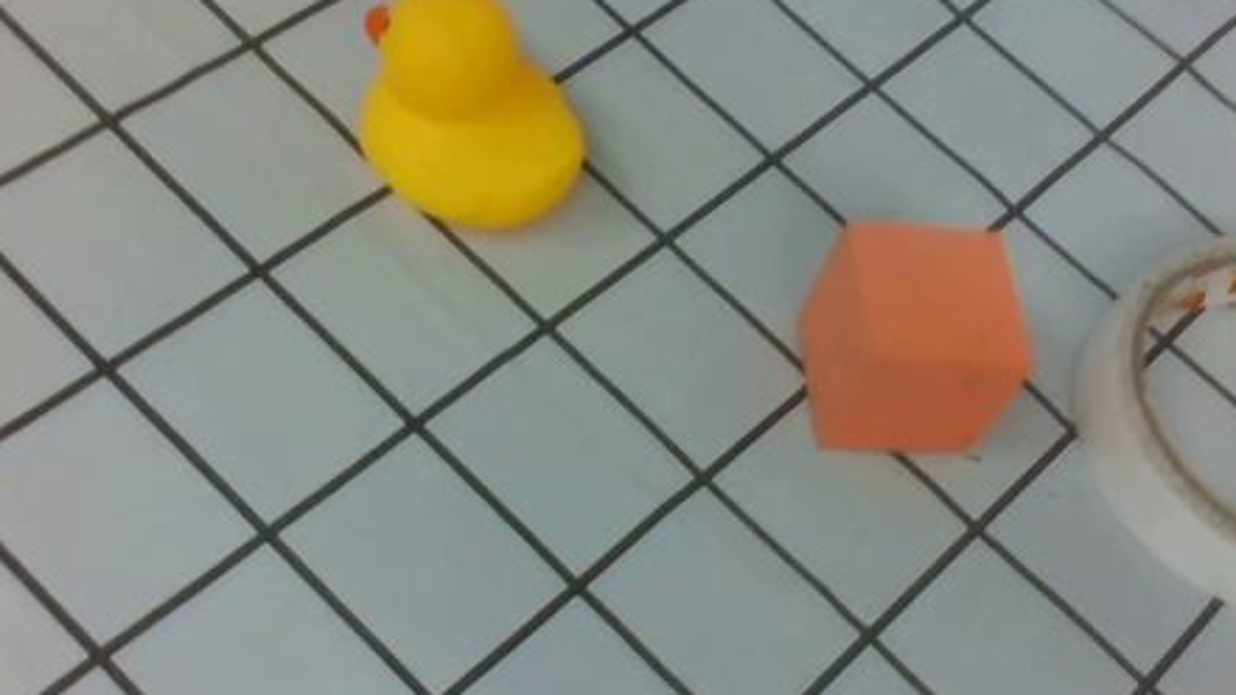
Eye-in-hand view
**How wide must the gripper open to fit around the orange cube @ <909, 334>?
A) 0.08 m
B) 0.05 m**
B

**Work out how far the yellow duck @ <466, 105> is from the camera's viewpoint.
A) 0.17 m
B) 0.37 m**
B

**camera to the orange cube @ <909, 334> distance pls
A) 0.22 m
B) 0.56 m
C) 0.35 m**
C

